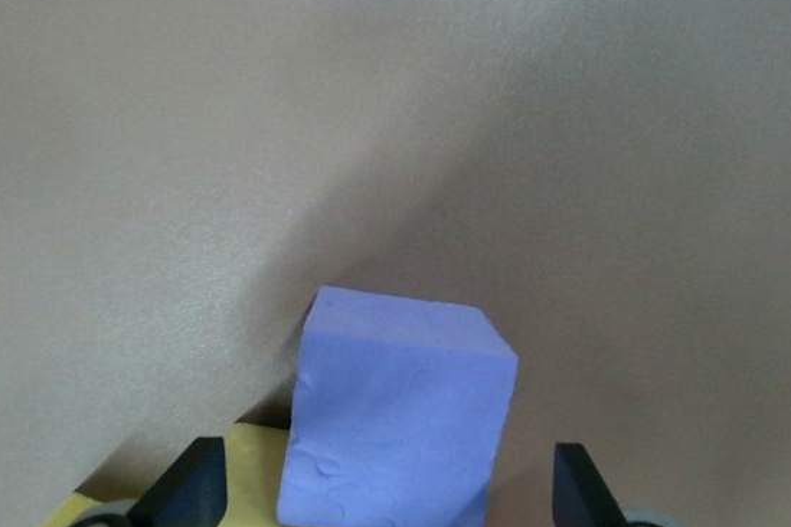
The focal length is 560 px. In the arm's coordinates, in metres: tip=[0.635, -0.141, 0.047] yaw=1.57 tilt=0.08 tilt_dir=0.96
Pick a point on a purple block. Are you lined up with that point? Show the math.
Purple block: at (391, 416)
Where the gripper would land: (390, 472)
Offset right in the picture ≈ 0.000 m
Offset up in the picture ≈ 0.020 m
Picture right, in the arm's axes = (cos(yaw), sin(yaw)) = (cos(1.57), sin(1.57)) = (0.001, 1.000)
Picture up, in the arm's axes = (-sin(yaw), cos(yaw)) = (-1.000, 0.001)
Move = offset right × picture right + offset up × picture up = 0.000 × (0.001, 1.000) + 0.020 × (-1.000, 0.001) = (-0.020, 0.000) m
New position = tip + move = (0.635, -0.141) + (-0.020, 0.000) = (0.615, -0.141) m
Distance to move = √((-0.020)² + 0.000²) = 0.02000 m
Lined up (within 0.02 m)? 0.02000 ≥ 0.02, so no
